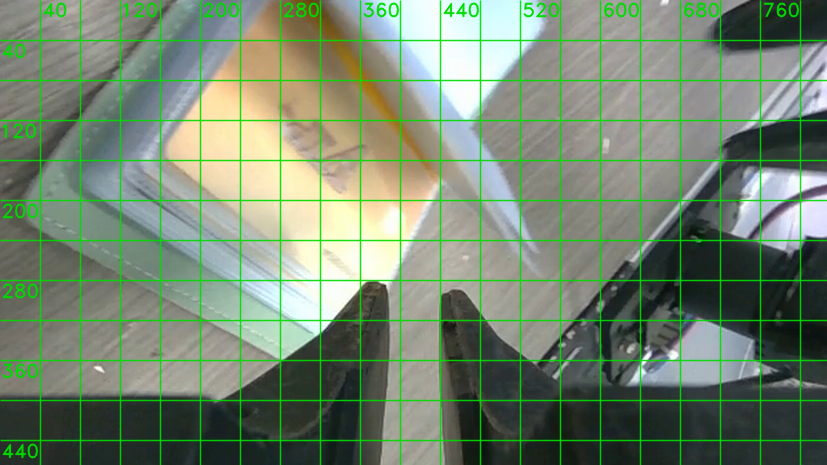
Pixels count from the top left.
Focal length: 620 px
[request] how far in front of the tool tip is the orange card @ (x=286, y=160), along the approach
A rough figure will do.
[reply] 3cm
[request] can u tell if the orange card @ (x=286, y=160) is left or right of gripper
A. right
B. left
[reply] B.
